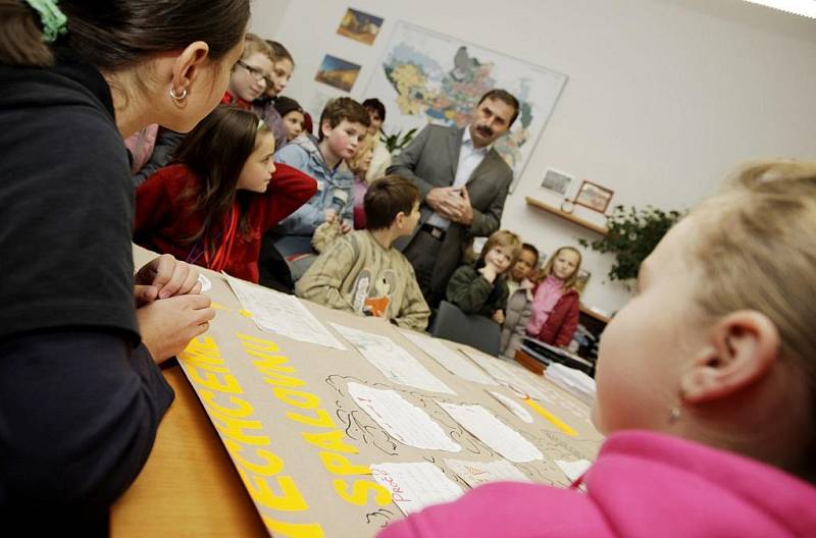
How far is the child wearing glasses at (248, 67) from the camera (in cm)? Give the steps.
Opposite edges: (264, 40), (239, 106)
Physical size ≈ 32.2 cm
Size in pixels = √((264 − 239)² + (106 − 40)²) = 71 px
Focal length ≈ 540 px
Depth = focal length × physical size ÷ size in pixels = 540 × 32.2 ÷ 71 = 244.9 cm
